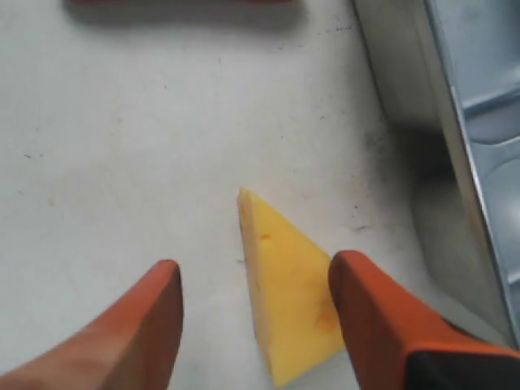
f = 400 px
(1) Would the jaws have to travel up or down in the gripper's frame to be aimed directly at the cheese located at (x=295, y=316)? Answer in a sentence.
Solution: For pointing at the cheese located at (x=295, y=316), the required vertical shift in the gripper frame is down.
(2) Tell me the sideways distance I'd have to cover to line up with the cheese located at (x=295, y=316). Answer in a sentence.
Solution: The left/right displacement of the cheese located at (x=295, y=316) relative to the tool tip is 1 cm to the right.
